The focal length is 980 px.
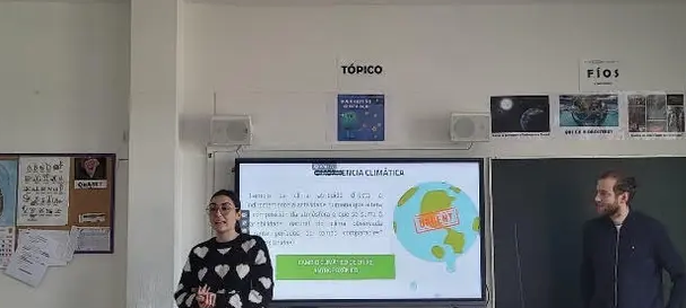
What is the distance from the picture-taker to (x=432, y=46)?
591 cm

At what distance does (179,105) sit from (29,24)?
1059 millimetres

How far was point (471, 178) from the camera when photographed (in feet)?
18.9

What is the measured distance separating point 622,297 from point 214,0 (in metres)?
2.87

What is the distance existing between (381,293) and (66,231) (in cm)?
188

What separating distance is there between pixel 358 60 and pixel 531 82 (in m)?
1.05

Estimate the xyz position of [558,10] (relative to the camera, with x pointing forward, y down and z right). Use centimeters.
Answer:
(591, -87, 131)

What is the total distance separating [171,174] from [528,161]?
2.09m

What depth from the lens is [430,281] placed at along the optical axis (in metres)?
5.70

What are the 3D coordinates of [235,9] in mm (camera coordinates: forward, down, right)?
(5942, -878, -650)

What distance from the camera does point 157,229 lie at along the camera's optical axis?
18.4ft

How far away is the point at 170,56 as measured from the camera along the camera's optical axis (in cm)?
570

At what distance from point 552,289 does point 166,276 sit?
2.23 metres

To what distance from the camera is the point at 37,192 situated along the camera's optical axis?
579cm

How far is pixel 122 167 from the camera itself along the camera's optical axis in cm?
579

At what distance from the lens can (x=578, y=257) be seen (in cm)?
572

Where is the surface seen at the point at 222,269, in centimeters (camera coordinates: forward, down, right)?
(453, 53, -56)

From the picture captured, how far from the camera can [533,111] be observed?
5830 millimetres
